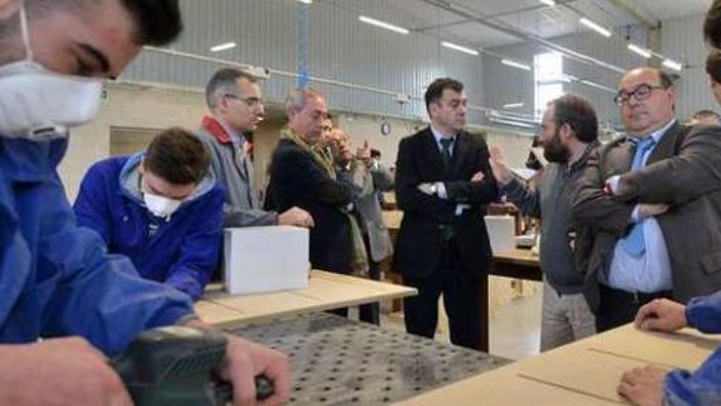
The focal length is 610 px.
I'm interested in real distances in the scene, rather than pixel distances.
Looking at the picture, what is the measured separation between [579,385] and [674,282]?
888 mm

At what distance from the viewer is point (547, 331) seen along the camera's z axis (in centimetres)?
250

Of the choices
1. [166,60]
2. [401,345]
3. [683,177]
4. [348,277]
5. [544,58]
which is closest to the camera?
[401,345]

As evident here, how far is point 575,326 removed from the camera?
2.35 metres

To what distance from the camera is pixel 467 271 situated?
9.30 feet

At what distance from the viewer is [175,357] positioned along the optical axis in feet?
2.21

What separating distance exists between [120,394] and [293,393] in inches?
19.8

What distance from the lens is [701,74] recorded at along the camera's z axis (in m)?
11.7

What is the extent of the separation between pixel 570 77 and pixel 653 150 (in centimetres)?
1153

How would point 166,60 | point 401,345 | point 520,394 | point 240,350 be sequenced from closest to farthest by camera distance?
point 240,350, point 520,394, point 401,345, point 166,60

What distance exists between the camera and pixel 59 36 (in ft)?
2.55

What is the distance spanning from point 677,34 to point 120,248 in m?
12.8

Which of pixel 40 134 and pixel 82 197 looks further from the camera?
pixel 82 197

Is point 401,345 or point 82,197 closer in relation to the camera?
point 401,345

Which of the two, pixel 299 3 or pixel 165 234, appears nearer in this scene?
pixel 165 234

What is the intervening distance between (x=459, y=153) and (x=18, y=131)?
88.4 inches

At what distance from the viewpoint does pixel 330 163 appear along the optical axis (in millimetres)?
3110

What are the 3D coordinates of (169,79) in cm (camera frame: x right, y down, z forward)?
(-259, -171, 862)

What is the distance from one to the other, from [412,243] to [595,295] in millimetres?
957

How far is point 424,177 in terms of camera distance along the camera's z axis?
2841 millimetres

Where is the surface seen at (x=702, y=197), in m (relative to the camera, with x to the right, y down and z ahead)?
(1.03, -0.02, 1.76)

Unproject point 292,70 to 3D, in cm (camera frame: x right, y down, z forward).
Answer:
(-110, -222, 1029)

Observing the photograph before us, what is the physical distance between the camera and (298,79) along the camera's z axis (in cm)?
963
